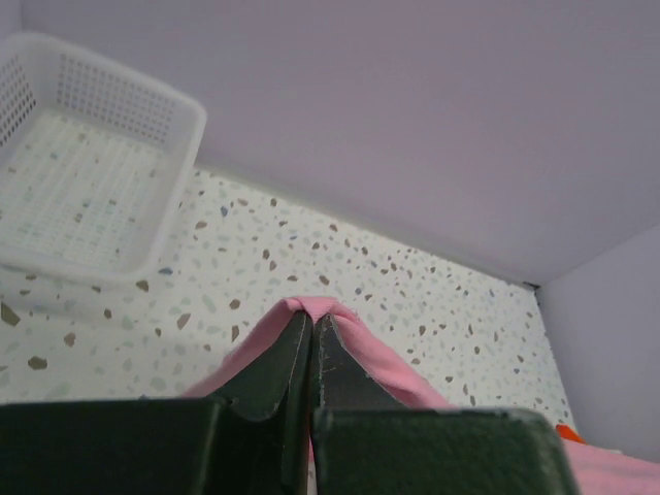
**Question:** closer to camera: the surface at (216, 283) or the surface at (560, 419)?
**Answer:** The surface at (216, 283)

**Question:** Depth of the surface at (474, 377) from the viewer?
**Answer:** Around 776 millimetres

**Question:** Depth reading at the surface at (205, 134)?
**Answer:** Around 687 millimetres

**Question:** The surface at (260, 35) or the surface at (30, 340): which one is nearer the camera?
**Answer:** The surface at (30, 340)

